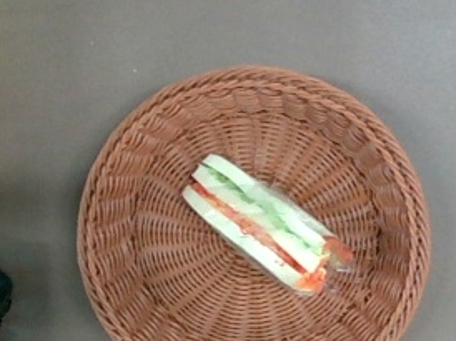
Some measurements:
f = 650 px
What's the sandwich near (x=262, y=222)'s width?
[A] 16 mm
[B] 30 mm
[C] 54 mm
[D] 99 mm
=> [C]
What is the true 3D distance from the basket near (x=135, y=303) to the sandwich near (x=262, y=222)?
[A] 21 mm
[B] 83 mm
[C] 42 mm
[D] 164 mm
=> [D]
